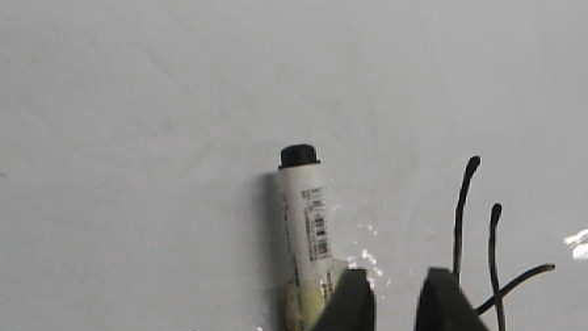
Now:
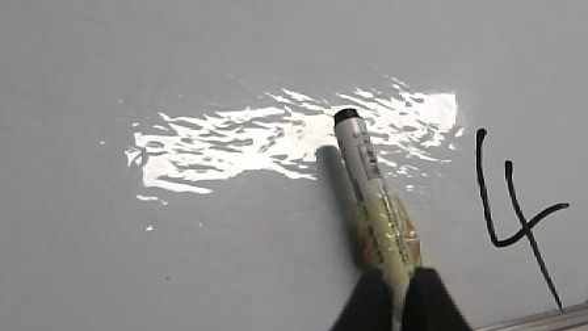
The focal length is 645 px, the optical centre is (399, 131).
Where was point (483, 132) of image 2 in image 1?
[477, 160]
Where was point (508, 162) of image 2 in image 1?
[497, 205]
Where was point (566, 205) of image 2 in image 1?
[551, 267]
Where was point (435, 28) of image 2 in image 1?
[446, 8]
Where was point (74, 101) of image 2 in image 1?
out of view
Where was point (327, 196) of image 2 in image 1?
[257, 247]
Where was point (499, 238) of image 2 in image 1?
hidden
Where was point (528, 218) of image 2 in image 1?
[502, 283]
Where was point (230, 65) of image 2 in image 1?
[149, 44]
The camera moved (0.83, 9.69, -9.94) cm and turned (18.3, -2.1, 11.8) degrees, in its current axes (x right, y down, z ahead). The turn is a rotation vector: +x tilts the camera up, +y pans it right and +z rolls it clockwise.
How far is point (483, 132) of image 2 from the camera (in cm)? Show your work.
Same point in image 1: (477, 160)
Lens distortion: small
Without the rotation = (477, 160) rotated by (-18.3, 2.1, -11.8) degrees = (534, 355)
Shift in y = 355 − 132 = 223 px
Pixels from centre = 355 − 131 = 224 px
Depth = (focal length × move down − pixels from centre × move ahead) ÷ shift = (645 × 9.69 − 224 × (-9.94)) ÷ 223 = (6250.05 − (-2226.56)) ÷ 223 = 8476.61 ÷ 223 = 38.0 cm
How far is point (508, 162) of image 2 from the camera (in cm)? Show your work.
Same point in image 1: (497, 205)
Lens distortion: small
Without the rotation = (497, 205) rotated by (-18.3, 2.1, -11.8) degrees = (568, 402)
Shift in y = 402 − 162 = 240 px
Pixels from centre = 402 − 131 = 271 px
Depth = (focal length × move down − pixels from centre × move ahead) ÷ shift = (645 × 9.69 − 271 × (-9.94)) ÷ 240 = (6250.05 − (-2693.74)) ÷ 240 = 8943.79 ÷ 240 = 37.3 cm
